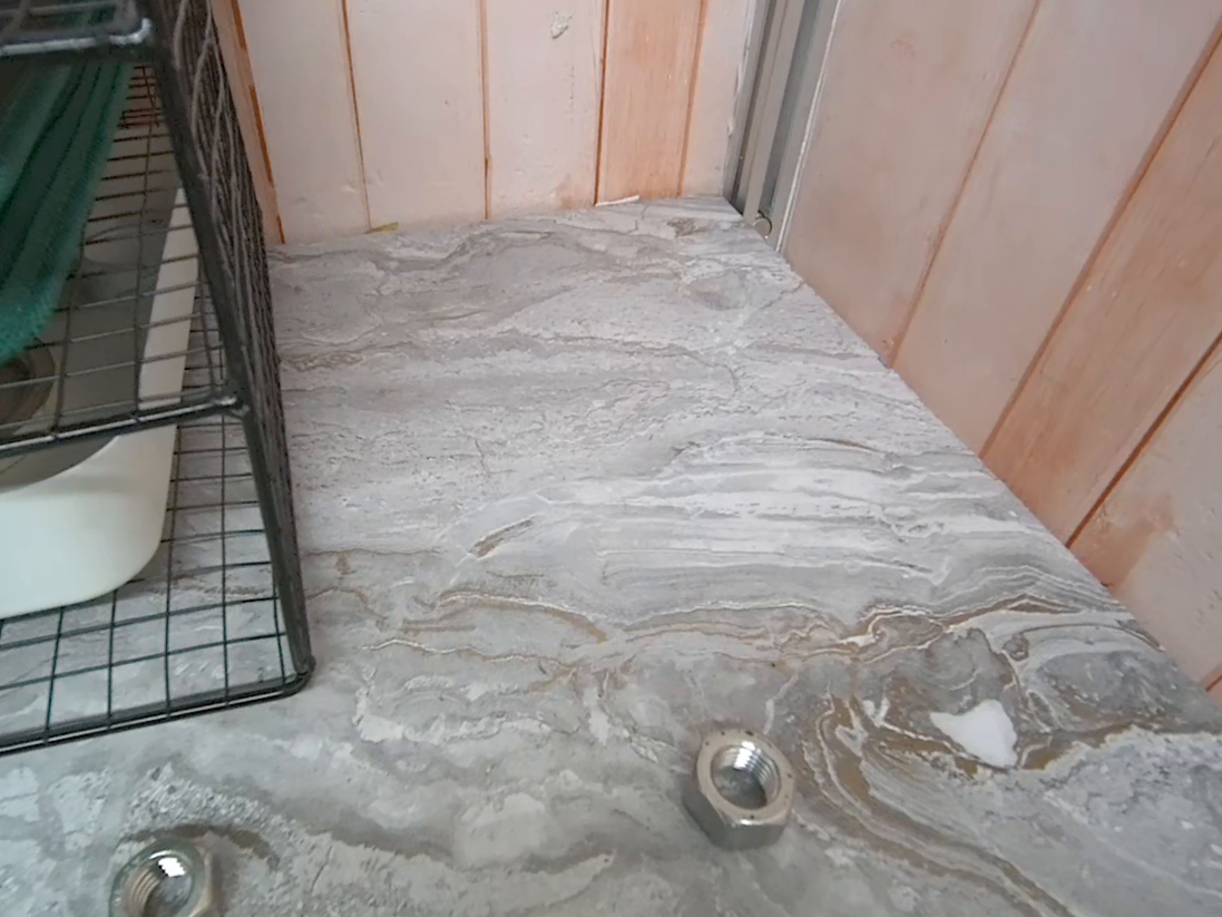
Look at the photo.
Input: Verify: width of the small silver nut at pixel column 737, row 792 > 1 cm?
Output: Yes.
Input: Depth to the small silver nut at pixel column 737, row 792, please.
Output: 19.0 cm.
